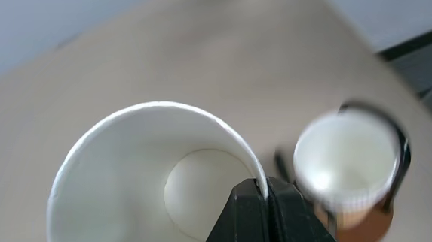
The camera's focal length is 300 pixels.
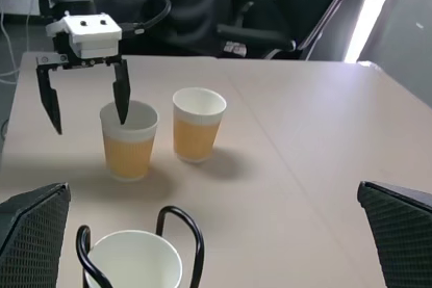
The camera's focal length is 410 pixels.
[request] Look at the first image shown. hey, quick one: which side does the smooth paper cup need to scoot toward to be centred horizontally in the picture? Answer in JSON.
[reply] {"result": "left"}
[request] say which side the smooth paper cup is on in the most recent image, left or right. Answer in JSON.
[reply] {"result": "left"}
